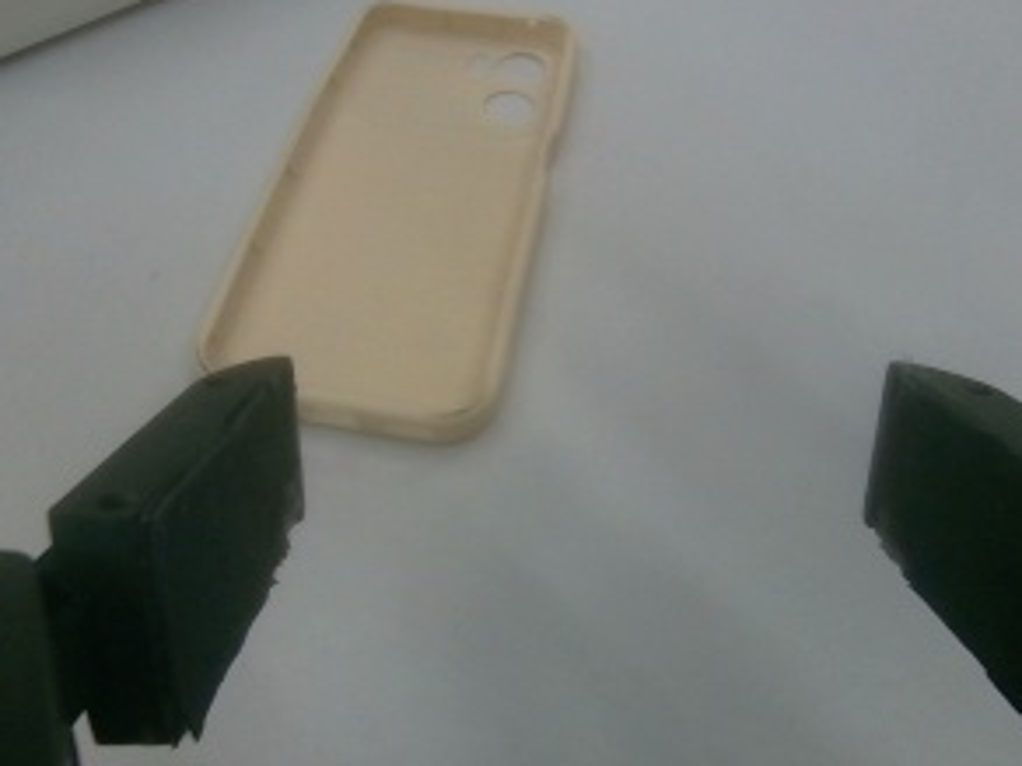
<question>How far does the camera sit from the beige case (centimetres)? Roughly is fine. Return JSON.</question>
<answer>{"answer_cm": 22}</answer>
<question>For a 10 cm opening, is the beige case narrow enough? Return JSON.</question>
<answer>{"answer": true}</answer>
